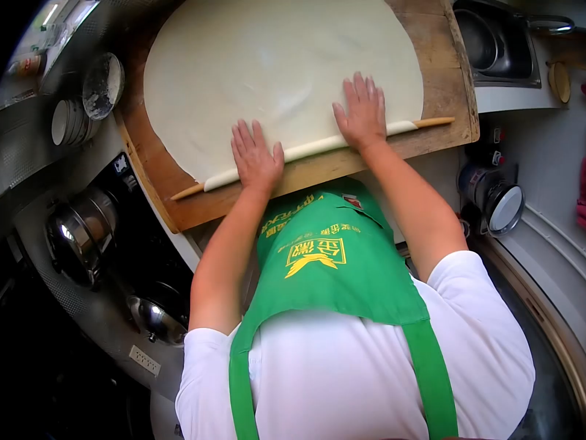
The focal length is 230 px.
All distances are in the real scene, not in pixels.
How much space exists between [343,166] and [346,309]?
16.10 inches

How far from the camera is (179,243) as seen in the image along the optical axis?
0.736 meters

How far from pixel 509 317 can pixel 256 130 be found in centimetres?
54.9

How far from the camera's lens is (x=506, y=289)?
88.6 cm

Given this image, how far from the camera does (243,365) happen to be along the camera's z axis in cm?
20.1

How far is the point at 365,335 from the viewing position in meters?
0.186

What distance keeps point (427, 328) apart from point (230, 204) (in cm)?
52.5

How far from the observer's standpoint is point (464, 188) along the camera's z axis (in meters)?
1.216

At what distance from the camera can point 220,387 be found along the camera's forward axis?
0.183 metres

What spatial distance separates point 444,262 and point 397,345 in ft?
0.432

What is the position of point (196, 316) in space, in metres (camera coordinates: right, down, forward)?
(-0.155, 0.150, 0.311)

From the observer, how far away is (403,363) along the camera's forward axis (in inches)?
5.84

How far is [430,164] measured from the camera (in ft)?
4.362

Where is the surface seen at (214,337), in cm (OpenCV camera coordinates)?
(-10.8, 15.4, 25.9)

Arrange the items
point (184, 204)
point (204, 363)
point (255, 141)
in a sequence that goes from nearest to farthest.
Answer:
point (204, 363), point (255, 141), point (184, 204)

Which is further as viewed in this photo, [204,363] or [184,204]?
[184,204]

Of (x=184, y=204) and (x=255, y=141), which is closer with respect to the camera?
(x=255, y=141)

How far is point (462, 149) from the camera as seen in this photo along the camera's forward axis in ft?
3.801

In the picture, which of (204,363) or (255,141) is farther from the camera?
(255,141)

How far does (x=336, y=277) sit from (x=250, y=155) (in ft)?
1.128

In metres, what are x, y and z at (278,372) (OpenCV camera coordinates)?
(-0.018, 0.146, 0.181)

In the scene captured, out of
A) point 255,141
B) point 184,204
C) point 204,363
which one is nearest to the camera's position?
point 204,363

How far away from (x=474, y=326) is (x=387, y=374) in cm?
9.3
